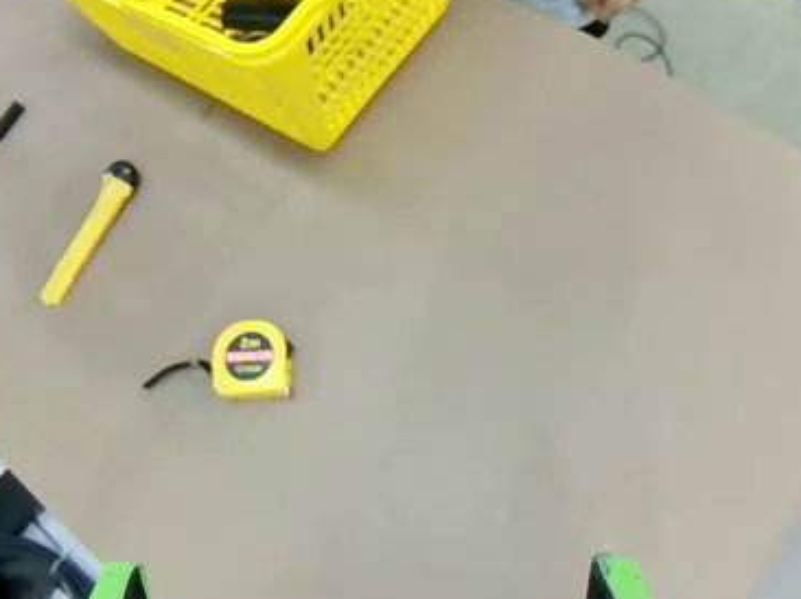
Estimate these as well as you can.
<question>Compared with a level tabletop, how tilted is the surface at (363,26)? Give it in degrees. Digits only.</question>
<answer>79</answer>
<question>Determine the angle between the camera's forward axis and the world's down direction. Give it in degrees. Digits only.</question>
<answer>23</answer>
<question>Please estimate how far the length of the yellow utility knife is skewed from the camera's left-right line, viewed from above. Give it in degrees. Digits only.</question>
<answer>63</answer>
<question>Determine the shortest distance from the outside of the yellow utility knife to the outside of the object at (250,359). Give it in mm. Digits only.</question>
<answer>123</answer>
